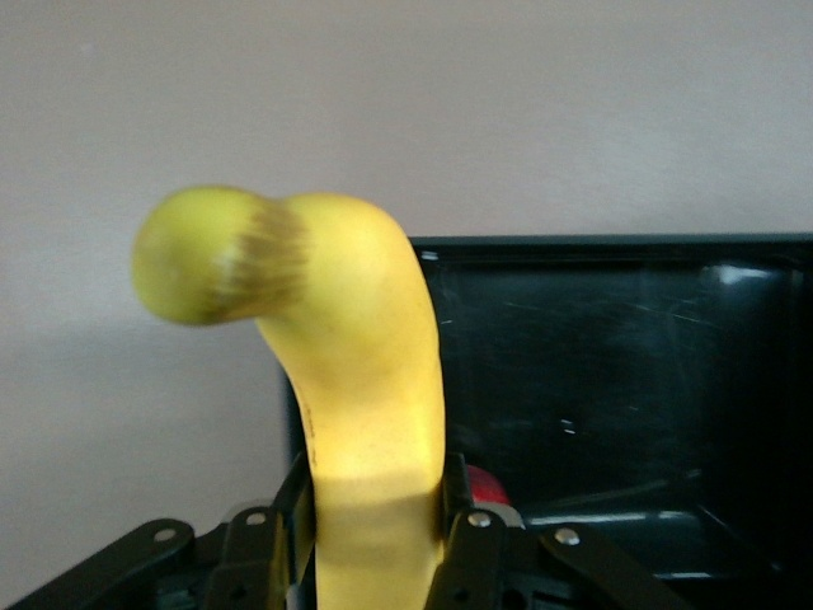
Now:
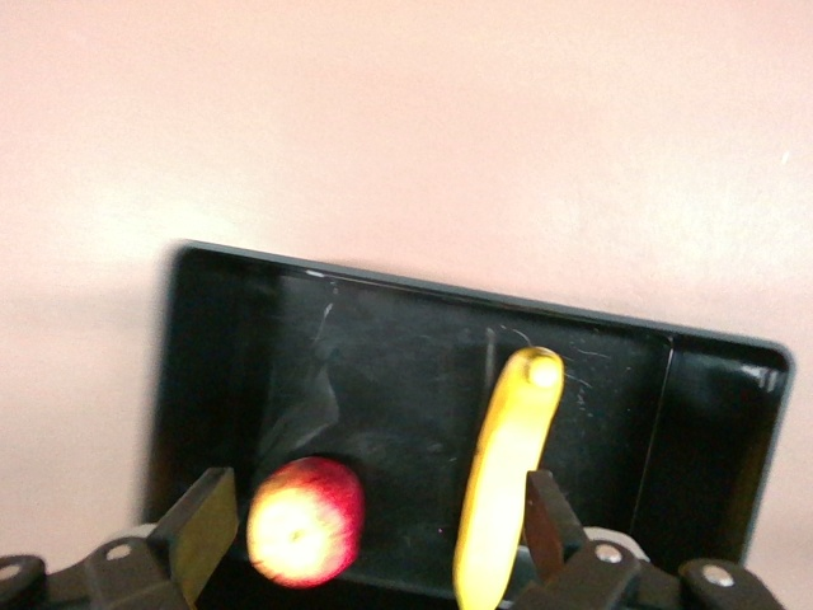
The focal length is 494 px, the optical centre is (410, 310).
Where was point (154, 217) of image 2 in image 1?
hidden
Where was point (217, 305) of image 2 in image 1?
hidden
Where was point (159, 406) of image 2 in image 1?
[294, 438]
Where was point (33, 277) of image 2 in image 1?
[83, 327]
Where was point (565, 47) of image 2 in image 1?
out of view
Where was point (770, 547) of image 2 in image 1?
out of view
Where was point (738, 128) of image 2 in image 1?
out of view
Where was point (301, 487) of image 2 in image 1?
hidden
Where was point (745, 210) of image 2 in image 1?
out of view
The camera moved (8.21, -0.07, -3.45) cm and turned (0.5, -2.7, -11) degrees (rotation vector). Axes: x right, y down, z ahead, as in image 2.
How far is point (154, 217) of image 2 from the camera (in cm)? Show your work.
Match in image 1: hidden, so can't triangulate
Depth by eye ≈ 34.5 cm
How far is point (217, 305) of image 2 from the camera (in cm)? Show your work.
Match in image 1: hidden, so can't triangulate
Depth by eye ≈ 30.8 cm
